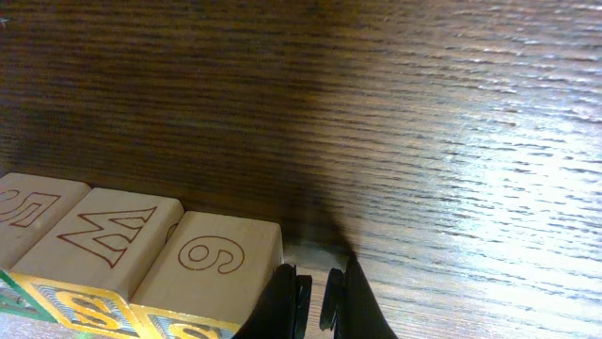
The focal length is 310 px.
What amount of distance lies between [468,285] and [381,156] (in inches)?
2.20

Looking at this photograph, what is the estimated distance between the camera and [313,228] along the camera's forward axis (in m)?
0.09

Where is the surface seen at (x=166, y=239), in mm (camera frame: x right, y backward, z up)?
(-37, -85, -20)

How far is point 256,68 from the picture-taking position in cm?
6.2

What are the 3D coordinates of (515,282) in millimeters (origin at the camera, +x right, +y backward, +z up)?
(63, -88, -33)

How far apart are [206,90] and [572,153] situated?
77 millimetres

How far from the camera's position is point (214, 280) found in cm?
7.5

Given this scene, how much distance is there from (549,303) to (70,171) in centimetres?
15.1

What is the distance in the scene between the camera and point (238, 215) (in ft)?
0.30

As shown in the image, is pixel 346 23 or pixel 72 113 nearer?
pixel 346 23

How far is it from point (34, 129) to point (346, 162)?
0.284ft

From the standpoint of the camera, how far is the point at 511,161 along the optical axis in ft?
0.21

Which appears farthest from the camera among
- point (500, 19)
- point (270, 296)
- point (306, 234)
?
point (306, 234)

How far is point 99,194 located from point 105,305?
0.03m

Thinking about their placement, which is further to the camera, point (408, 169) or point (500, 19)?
point (408, 169)

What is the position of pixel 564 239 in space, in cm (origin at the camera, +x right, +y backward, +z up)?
(6.6, -7.5, -1.8)

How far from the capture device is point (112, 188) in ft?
0.31

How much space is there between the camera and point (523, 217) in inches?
2.86

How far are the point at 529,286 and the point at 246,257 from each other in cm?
8.2

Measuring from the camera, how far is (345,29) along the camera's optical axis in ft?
0.18

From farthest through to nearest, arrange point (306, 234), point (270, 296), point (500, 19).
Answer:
point (306, 234)
point (270, 296)
point (500, 19)

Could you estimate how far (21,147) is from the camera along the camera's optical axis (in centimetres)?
9.0
